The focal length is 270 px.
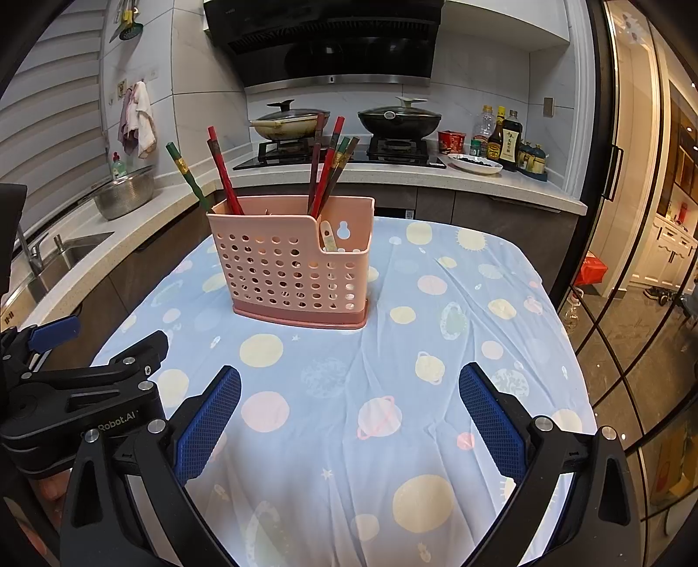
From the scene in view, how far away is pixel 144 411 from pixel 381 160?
88.9 cm

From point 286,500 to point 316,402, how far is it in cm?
10.4

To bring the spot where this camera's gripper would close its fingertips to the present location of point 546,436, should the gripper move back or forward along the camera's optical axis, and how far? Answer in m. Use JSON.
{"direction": "back", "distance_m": 0.075}

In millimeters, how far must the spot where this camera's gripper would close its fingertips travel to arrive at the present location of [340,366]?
162

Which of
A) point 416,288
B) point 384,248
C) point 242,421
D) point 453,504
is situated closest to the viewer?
point 453,504

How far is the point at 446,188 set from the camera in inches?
28.59

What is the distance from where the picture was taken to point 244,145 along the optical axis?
1145 millimetres

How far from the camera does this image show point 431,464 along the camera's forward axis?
0.642 ft

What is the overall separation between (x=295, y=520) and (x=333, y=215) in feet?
1.016

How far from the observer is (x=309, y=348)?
30.3 centimetres

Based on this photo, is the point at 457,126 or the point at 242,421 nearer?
the point at 242,421

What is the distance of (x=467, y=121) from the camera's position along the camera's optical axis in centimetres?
102.8

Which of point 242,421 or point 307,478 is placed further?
point 242,421

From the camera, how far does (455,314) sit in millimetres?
346

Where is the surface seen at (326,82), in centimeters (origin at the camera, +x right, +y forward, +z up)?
(-11.2, 97.1, 97.5)

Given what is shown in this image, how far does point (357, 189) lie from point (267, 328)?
58.8 centimetres

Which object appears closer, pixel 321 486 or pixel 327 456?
pixel 321 486

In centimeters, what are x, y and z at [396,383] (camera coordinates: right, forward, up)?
(4.7, 26.6, -9.3)

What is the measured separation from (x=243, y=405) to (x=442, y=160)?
3.300 feet

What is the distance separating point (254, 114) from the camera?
1121mm

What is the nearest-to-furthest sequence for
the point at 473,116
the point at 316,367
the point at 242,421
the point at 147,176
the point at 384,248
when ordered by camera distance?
the point at 242,421 → the point at 316,367 → the point at 384,248 → the point at 147,176 → the point at 473,116

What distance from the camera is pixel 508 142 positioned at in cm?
82.5

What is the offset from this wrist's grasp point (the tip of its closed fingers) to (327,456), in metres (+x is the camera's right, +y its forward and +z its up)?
(-0.022, 0.076, -0.106)

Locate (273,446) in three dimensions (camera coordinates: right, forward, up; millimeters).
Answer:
(-70, 210, -140)

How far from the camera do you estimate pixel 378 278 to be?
1.344 feet

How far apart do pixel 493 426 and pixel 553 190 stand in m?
1.044

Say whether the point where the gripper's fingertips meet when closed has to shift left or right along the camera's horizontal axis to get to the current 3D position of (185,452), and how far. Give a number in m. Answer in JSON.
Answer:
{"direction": "left", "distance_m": 0.048}
